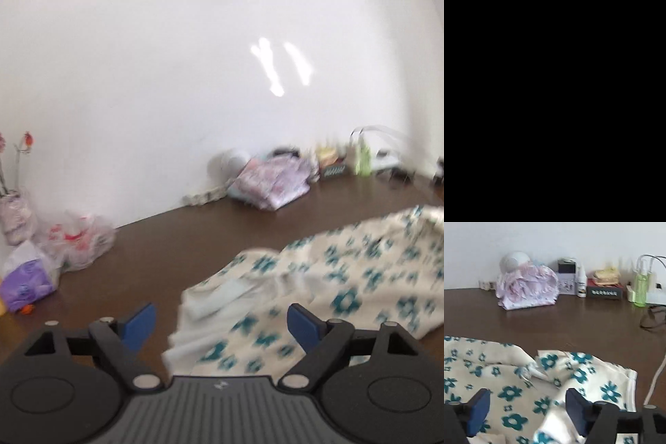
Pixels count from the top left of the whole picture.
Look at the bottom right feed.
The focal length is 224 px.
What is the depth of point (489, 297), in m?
0.698
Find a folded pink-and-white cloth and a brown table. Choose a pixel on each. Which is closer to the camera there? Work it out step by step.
Folded pink-and-white cloth: at (527, 288), depth ~ 57.0 cm
Brown table: at (558, 329), depth ~ 46.7 cm
Comparison: 46.7 < 57.0
Answer: brown table
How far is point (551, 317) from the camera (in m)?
0.525
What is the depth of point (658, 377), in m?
0.303
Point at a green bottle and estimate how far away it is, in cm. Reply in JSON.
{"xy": [641, 288], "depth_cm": 53.9}
